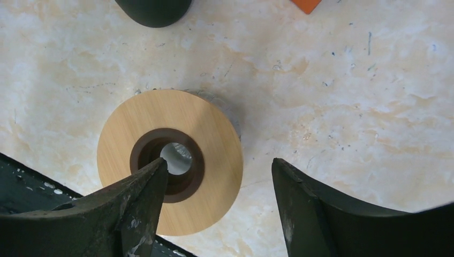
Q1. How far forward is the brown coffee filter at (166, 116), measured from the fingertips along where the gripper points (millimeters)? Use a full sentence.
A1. In the gripper's forward direction, the gap from the tips to the brown coffee filter at (166, 116) measures 35 mm.

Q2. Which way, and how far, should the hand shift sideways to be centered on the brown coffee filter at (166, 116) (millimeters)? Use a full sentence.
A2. Centering the tool tip on the brown coffee filter at (166, 116) calls for a sideways translation of 40 mm left.

